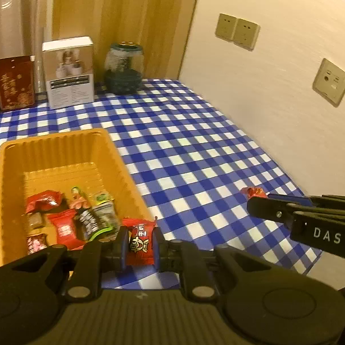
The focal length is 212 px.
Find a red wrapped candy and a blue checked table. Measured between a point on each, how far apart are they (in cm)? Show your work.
Red wrapped candy: at (140, 245), depth ~ 13.4 cm
Blue checked table: at (189, 148), depth ~ 50.7 cm
Gap in the image plane ~ 16.8 cm
Depth gap = 50.7 - 13.4 = 37.3 cm
Total distance = sqrt(gap in the image plane**2 + depth gap**2) = sqrt(16.8**2 + 37.3**2) = 40.9 cm
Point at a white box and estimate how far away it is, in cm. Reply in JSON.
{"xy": [68, 73], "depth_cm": 50.0}
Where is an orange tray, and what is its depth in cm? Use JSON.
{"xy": [4, 182], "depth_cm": 29.1}
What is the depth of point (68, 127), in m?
0.507
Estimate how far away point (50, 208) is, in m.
0.315
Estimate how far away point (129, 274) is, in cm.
28.5
